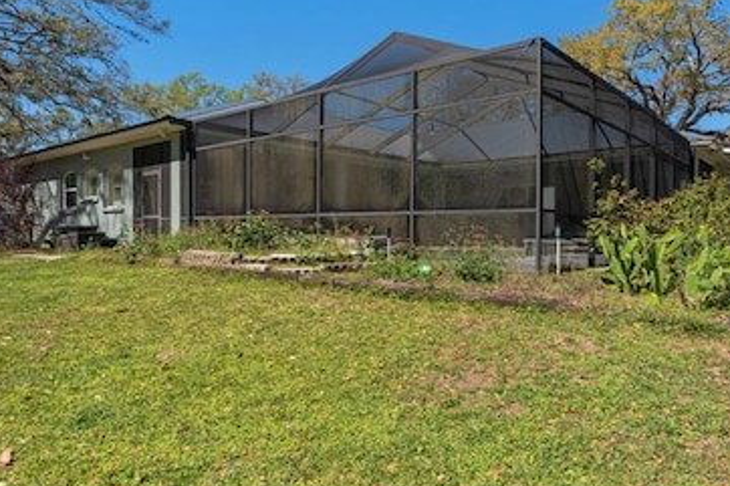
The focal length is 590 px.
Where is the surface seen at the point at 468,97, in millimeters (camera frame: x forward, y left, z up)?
(8757, -1602, 2210)

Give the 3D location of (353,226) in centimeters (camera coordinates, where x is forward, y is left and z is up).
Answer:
(1025, 14, 29)

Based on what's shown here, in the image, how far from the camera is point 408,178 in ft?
30.9

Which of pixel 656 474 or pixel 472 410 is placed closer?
pixel 656 474

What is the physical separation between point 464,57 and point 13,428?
24.0ft

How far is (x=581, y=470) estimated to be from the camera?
2518mm

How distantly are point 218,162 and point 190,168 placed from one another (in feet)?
3.69

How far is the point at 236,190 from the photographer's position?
12.9m

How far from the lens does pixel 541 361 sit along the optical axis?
13.0 ft

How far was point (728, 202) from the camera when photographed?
7473 millimetres

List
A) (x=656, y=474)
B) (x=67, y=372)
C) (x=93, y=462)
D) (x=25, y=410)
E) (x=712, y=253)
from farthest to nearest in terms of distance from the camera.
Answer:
(x=712, y=253) → (x=67, y=372) → (x=25, y=410) → (x=93, y=462) → (x=656, y=474)

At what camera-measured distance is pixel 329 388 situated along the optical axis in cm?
371

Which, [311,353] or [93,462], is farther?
[311,353]

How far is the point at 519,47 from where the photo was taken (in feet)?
26.4

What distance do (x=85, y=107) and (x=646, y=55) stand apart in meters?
20.9

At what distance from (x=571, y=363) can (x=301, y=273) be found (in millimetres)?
4913

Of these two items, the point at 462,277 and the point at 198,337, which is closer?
the point at 198,337

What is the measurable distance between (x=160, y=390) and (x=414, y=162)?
626 centimetres

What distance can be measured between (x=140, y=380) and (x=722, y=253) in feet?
16.5

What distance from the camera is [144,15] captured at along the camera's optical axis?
1589cm

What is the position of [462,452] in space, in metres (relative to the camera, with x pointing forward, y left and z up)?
(2.76, -0.47, -0.99)

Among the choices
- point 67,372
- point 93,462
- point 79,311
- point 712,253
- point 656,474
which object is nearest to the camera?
point 656,474

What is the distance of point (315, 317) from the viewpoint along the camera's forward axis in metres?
5.53
